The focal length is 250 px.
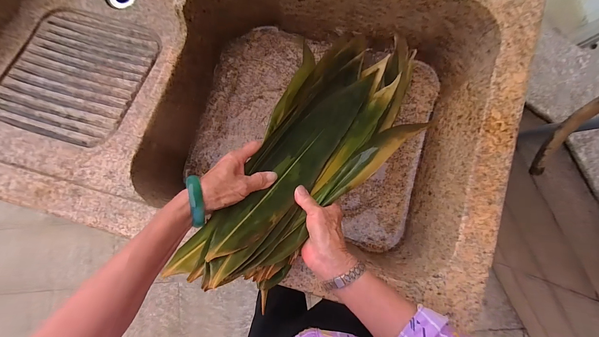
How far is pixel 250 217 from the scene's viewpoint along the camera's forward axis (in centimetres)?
31.7

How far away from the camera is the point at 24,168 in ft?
1.349

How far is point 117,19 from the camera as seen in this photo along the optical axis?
0.510 metres

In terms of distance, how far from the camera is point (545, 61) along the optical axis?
584 mm

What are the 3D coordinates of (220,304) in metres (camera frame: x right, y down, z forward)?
(-0.365, 0.632, 1.174)

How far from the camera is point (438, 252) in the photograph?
1.316 feet

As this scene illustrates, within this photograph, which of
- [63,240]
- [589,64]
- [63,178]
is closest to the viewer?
[63,178]

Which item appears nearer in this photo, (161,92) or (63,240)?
(161,92)

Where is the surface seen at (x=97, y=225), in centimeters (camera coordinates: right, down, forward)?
(-31.0, 8.8, 38.9)

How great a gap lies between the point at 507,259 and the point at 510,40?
0.906 meters

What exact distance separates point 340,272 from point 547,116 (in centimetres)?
63.6

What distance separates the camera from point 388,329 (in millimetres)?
283

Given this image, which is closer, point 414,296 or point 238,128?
point 414,296

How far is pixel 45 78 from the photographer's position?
47.5 cm

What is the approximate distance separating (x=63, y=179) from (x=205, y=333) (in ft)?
3.417

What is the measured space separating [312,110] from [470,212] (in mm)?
285

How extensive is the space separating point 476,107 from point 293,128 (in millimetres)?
294

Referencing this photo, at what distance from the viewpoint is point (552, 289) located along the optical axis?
813 millimetres

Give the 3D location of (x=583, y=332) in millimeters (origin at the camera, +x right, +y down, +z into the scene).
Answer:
(874, 506, 778)

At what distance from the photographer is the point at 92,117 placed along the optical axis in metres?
0.451

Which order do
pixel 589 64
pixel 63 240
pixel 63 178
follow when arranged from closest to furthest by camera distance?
pixel 63 178, pixel 589 64, pixel 63 240

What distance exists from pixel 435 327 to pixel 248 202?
0.254 m
